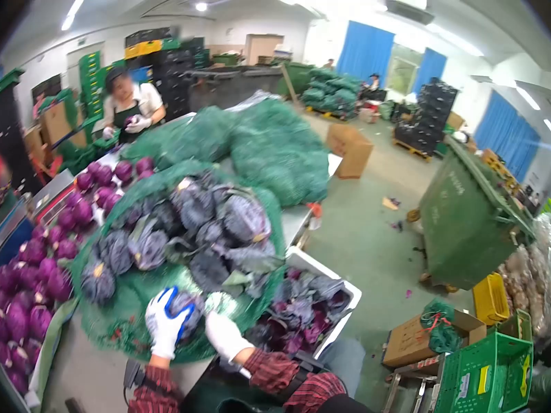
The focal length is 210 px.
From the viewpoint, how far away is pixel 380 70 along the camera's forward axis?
538.2 centimetres

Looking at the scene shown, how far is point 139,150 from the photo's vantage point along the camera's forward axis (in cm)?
94.4

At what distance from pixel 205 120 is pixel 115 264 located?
2.780ft

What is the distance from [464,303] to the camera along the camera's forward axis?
1.333 m

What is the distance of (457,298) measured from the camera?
135.0cm

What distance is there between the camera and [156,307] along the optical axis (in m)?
0.376

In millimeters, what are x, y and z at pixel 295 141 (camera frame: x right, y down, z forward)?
(101, -333, 1045)

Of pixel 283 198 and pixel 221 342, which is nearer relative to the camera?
pixel 221 342

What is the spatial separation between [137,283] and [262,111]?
98.1 cm

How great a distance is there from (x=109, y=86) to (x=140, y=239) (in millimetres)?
1497

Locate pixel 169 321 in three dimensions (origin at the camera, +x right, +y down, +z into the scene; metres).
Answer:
(-0.231, 0.245, 0.364)

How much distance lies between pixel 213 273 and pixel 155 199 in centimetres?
34.8

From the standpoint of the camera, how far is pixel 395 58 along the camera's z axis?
216.31 inches

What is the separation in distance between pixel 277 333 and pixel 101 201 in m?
0.889

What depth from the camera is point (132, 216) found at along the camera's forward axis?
59.8 centimetres

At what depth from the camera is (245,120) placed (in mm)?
1014

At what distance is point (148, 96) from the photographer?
4.060 ft

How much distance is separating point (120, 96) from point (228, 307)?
163.4cm

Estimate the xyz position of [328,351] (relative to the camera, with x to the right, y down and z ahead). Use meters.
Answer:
(0.174, 0.479, 0.562)
